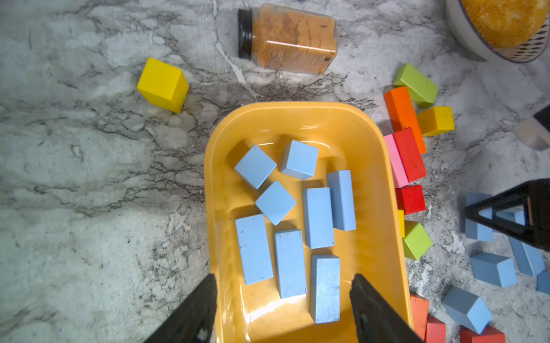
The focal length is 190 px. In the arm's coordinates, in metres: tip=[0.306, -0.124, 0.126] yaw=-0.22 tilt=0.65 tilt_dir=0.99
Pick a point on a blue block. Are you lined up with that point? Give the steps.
Blue block: pixel (289, 244)
Spot straight below the gripper: (255, 242)
Gap right in the picture ≈ 0.035 m
Gap up in the picture ≈ -0.004 m
Picture right, in the arm's axes = (cos(yaw), sin(yaw)) = (cos(-0.22), sin(-0.22)) = (0.976, -0.218)
Picture up, in the arm's axes = (-sin(yaw), cos(yaw)) = (0.218, 0.976)
Move = gap right * picture right + gap up * picture up = 0.035 * (0.976, -0.218) + (-0.004) * (0.218, 0.976) = (0.033, -0.012) m
Target = tip + move = (0.306, -0.124) + (0.033, -0.012) = (0.339, -0.136) m
Distance to move = sqrt(0.033^2 + (-0.012)^2) = 0.035 m
Lined up (within 0.02 m)? 0.035 >= 0.02, so no
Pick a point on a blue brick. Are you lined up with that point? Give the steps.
Blue brick: pixel (255, 255)
Spot straight below the gripper: (255, 242)
Gap right in the picture ≈ 0.000 m
Gap up in the picture ≈ -0.011 m
Picture right, in the arm's axes = (cos(yaw), sin(yaw)) = (cos(-0.22), sin(-0.22)) = (0.976, -0.218)
Picture up, in the arm's axes = (-sin(yaw), cos(yaw)) = (0.218, 0.976)
Move = gap right * picture right + gap up * picture up = 0.000 * (0.976, -0.218) + (-0.011) * (0.218, 0.976) = (-0.002, -0.011) m
Target = tip + move = (0.306, -0.124) + (-0.002, -0.011) = (0.304, -0.135) m
Distance to move = sqrt((-0.002)^2 + (-0.011)^2) = 0.011 m
Lined up (within 0.02 m)? 0.011 < 0.02, so yes
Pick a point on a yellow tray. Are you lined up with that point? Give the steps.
Yellow tray: pixel (255, 316)
Spot straight below the gripper: (255, 242)
Gap right in the picture ≈ 0.003 m
Gap up in the picture ≈ -0.071 m
Picture right, in the arm's axes = (cos(yaw), sin(yaw)) = (cos(-0.22), sin(-0.22)) = (0.976, -0.218)
Picture up, in the arm's axes = (-sin(yaw), cos(yaw)) = (0.218, 0.976)
Move = gap right * picture right + gap up * picture up = 0.003 * (0.976, -0.218) + (-0.071) * (0.218, 0.976) = (-0.013, -0.070) m
Target = tip + move = (0.306, -0.124) + (-0.013, -0.070) = (0.293, -0.194) m
Distance to move = sqrt((-0.013)^2 + (-0.070)^2) = 0.071 m
Lined up (within 0.02 m)? 0.071 >= 0.02, so no
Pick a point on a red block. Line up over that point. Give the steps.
Red block: pixel (407, 148)
Spot straight below the gripper: (255, 242)
Gap right in the picture ≈ 0.176 m
Gap up in the picture ≈ 0.096 m
Picture right, in the arm's axes = (cos(yaw), sin(yaw)) = (cos(-0.22), sin(-0.22)) = (0.976, -0.218)
Picture up, in the arm's axes = (-sin(yaw), cos(yaw)) = (0.218, 0.976)
Move = gap right * picture right + gap up * picture up = 0.176 * (0.976, -0.218) + 0.096 * (0.218, 0.976) = (0.193, 0.055) m
Target = tip + move = (0.306, -0.124) + (0.193, 0.055) = (0.499, -0.069) m
Distance to move = sqrt(0.193^2 + 0.055^2) = 0.201 m
Lined up already (within 0.02 m)? 0.201 >= 0.02, so no
